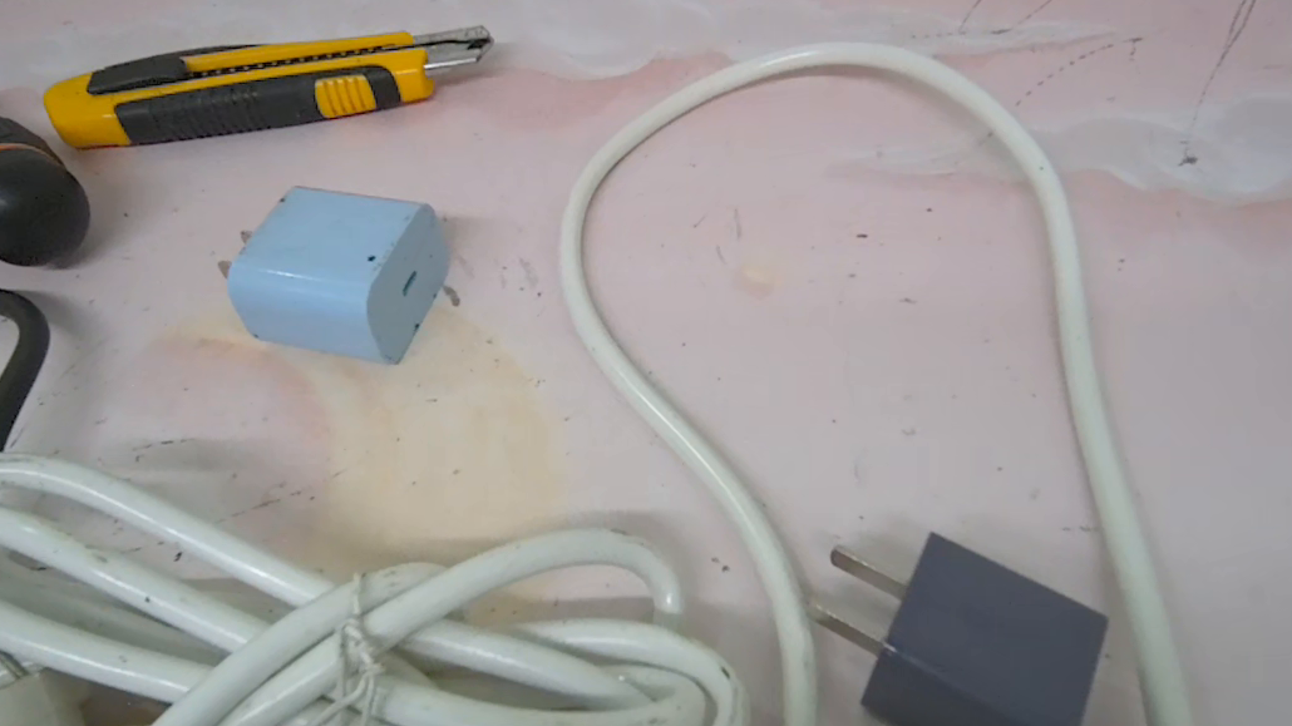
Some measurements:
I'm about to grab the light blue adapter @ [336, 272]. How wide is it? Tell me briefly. Just about 5.4 cm.
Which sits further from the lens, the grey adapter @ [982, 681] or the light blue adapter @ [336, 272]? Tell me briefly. The light blue adapter is the farther one.
